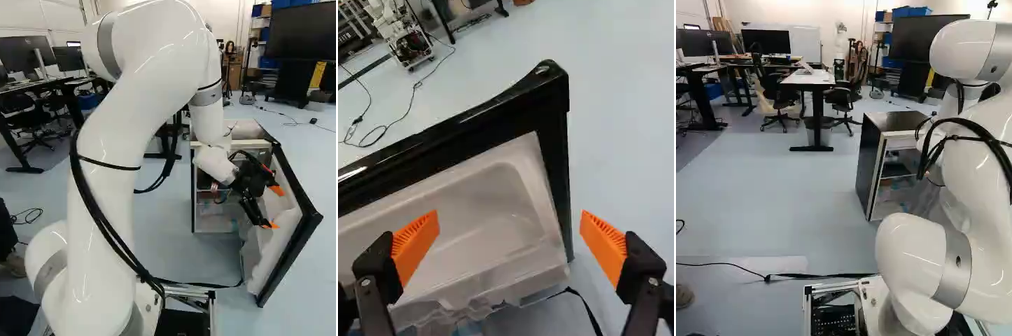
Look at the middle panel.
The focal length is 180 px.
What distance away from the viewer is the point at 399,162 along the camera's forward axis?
15.0 centimetres

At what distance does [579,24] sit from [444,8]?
225.5 cm

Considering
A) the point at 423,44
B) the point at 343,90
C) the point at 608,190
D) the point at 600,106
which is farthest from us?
the point at 343,90

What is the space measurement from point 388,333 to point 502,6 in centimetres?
377.7

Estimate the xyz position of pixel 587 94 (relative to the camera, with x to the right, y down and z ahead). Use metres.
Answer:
(0.591, -0.528, 1.324)

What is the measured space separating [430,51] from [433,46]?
1.704 ft

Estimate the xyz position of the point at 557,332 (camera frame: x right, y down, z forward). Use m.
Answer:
(0.186, 0.590, 0.624)

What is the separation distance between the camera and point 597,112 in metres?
1.193

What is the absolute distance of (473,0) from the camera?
3.005 meters

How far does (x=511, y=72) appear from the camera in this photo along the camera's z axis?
183.9 centimetres

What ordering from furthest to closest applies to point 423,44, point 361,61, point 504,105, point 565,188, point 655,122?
point 361,61 > point 423,44 > point 655,122 > point 565,188 > point 504,105

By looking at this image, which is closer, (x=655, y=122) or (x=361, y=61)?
(x=655, y=122)

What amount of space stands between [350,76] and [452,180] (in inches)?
189.86

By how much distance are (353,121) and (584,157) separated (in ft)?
8.931

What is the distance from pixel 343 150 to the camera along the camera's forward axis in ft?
6.518

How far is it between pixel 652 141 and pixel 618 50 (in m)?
1.004

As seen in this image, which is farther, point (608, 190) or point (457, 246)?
point (608, 190)

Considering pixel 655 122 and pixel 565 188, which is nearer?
pixel 565 188

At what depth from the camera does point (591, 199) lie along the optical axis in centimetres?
87.9

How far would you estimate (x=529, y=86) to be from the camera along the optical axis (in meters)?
0.143

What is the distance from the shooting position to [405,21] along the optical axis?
239.2 cm

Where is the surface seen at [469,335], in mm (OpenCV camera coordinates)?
(-140, 644, 677)

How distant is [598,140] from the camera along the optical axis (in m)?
1.070
